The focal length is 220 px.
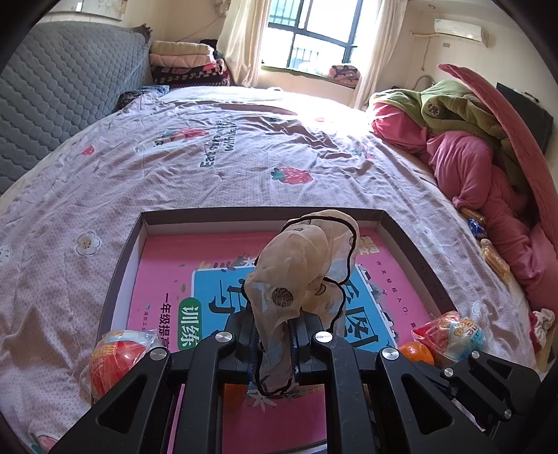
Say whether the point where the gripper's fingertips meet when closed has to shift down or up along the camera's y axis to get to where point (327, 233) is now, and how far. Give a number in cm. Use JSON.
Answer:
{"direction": "up", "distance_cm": 3.8}

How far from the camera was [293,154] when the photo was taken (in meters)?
0.408

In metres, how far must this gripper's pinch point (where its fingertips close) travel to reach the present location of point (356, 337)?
0.088

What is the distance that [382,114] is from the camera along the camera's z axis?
713 millimetres

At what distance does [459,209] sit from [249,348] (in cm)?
62.9

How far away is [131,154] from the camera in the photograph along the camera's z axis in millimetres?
320

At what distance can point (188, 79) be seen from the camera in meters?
1.210

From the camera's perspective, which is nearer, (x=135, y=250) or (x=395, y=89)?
(x=135, y=250)

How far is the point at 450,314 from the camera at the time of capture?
12.7cm

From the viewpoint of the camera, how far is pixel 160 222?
0.208 meters

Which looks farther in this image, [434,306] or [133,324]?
[434,306]

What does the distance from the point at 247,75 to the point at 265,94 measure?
1.231 metres

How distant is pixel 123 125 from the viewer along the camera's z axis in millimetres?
427

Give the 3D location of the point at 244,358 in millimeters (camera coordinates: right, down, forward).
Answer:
(-12, 44, 72)

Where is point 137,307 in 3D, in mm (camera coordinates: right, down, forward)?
(-118, 58, 150)

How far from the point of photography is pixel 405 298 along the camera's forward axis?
0.193m

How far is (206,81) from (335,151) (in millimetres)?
1467

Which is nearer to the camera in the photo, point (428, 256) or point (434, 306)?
point (434, 306)

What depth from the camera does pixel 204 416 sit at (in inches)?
1.63

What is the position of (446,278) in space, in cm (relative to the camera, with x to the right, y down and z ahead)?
(23.9, 5.4, 22.8)

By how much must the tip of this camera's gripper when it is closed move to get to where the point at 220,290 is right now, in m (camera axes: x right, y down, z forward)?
(-0.048, 0.009, 0.049)

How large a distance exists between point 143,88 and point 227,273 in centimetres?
143.3

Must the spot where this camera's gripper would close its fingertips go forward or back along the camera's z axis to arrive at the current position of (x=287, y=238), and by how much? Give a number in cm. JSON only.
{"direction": "back", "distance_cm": 3.5}

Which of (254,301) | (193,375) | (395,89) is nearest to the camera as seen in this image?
(193,375)

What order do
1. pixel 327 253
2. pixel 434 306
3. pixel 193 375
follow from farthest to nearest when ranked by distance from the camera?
pixel 434 306
pixel 327 253
pixel 193 375

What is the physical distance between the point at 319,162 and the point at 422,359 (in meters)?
0.383

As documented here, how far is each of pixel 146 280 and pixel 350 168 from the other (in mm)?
408
